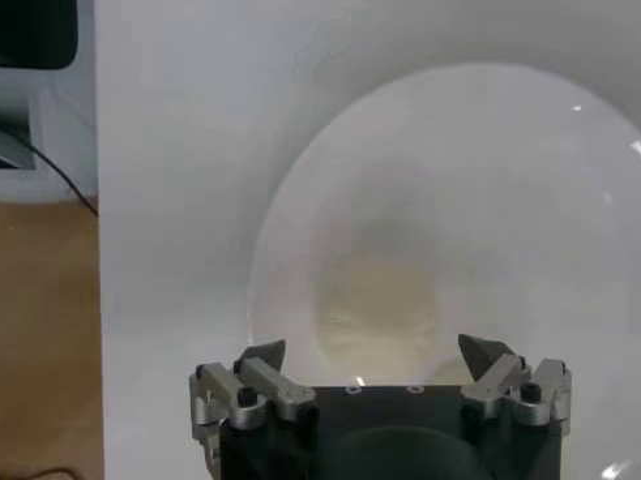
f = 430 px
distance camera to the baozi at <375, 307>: 29.0 centimetres
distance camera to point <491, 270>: 29.5 centimetres
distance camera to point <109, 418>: 29.4 centimetres
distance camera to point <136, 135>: 28.8 centimetres
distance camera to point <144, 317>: 29.2 centimetres
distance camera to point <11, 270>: 102.3 centimetres
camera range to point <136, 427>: 29.5 centimetres
